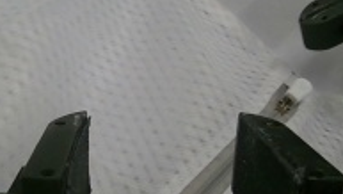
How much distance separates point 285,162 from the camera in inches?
3.27

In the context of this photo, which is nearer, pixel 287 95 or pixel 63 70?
pixel 63 70

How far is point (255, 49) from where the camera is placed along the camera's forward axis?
0.842 feet

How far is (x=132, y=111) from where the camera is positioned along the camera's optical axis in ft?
0.646

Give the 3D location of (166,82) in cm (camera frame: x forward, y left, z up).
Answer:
(21.5, 0.4, 0.8)

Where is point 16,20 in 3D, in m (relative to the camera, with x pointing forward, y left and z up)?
(0.195, 0.080, 0.040)

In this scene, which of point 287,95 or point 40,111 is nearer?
point 40,111

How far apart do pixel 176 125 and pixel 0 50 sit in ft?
0.316

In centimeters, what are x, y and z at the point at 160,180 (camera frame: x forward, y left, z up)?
(18.4, 0.5, -4.0)

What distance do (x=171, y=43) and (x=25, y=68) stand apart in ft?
0.283

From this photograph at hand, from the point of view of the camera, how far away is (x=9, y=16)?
0.194 metres

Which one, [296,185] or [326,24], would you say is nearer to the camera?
[296,185]

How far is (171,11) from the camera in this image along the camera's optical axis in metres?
0.245

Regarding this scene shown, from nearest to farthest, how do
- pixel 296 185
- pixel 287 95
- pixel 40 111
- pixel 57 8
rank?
pixel 296 185 < pixel 40 111 < pixel 57 8 < pixel 287 95

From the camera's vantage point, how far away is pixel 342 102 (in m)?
0.264

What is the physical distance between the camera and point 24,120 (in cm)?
17.1

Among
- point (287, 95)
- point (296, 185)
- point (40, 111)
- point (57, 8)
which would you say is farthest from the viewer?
point (287, 95)

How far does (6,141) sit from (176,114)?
0.089m

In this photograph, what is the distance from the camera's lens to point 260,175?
93 millimetres

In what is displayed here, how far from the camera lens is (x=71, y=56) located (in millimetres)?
198

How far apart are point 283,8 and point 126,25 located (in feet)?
0.413

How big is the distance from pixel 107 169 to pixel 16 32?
8.4cm

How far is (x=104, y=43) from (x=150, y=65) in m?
0.028
